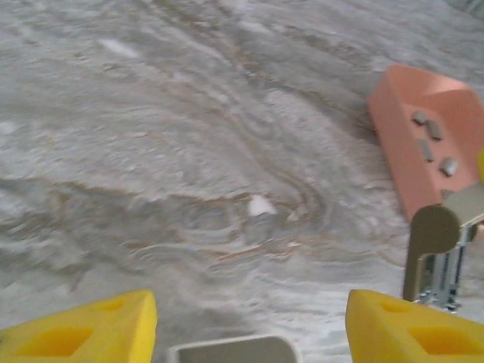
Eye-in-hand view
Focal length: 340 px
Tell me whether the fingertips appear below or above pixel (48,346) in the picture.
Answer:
The fingertips appear above pixel (48,346) in the picture.
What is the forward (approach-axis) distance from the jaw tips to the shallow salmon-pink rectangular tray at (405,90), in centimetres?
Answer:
Estimated 32.1 cm.
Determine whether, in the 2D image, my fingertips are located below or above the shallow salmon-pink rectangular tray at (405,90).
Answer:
The fingertips appear below the shallow salmon-pink rectangular tray at (405,90) in the 2D image.
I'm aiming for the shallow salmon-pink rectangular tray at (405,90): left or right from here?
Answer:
Confirmed: right.
